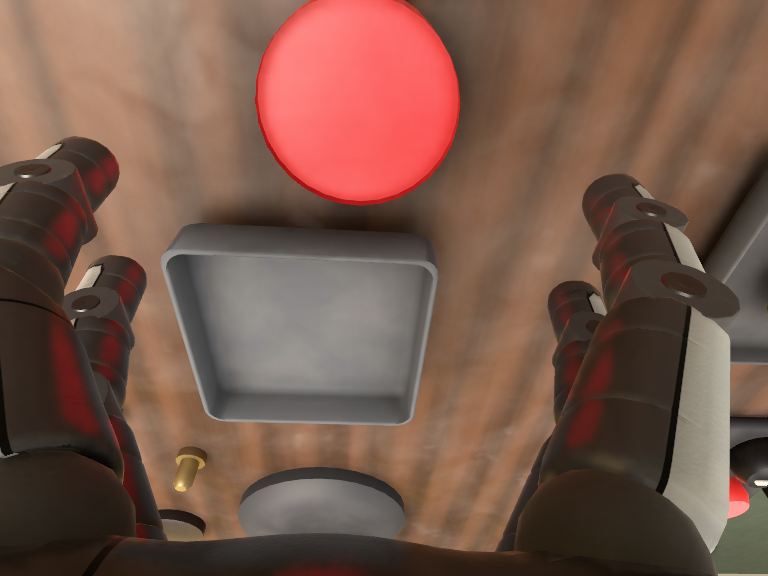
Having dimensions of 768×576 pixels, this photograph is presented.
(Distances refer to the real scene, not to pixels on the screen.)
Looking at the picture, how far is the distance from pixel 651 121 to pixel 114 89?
0.227m

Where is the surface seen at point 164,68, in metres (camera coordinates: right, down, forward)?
(-0.088, -0.088, 0.176)

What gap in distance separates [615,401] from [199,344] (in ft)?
0.708

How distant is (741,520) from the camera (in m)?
2.147

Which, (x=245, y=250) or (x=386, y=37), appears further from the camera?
(x=245, y=250)

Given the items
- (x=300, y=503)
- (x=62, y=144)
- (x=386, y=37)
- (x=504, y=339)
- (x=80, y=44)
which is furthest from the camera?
(x=300, y=503)

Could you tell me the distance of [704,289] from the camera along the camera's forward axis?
76 millimetres

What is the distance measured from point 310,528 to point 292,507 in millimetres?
37

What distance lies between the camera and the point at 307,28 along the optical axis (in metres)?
0.147

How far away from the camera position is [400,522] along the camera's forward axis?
39.3cm

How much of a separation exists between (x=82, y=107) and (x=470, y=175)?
0.556 feet

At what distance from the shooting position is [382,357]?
10.17 inches

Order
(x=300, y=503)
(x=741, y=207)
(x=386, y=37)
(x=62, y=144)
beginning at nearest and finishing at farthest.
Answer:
1. (x=62, y=144)
2. (x=386, y=37)
3. (x=741, y=207)
4. (x=300, y=503)

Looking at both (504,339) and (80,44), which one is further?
(504,339)

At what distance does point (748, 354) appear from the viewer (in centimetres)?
25.4

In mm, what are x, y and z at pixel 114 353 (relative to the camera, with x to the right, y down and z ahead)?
(-66, 16, 108)

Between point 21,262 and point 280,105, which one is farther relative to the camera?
point 280,105

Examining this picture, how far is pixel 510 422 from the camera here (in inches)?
12.87

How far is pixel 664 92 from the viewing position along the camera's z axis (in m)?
0.185

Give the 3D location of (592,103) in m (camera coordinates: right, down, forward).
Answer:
(0.088, -0.078, 0.187)

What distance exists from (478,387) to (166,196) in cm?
22.2

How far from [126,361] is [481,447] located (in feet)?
0.966

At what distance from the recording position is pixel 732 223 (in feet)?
0.685
